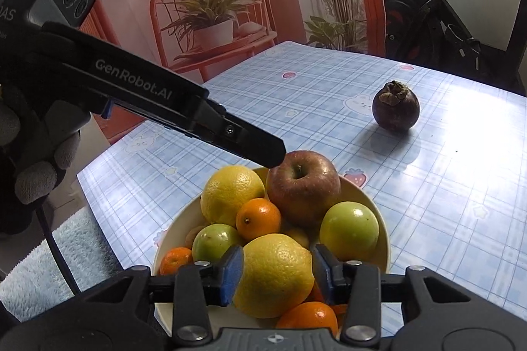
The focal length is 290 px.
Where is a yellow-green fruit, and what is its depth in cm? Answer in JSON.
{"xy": [234, 185], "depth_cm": 24.3}
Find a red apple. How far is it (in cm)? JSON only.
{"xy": [304, 185], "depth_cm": 21.9}
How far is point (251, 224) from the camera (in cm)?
21.1
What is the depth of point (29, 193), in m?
0.117
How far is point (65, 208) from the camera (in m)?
1.302
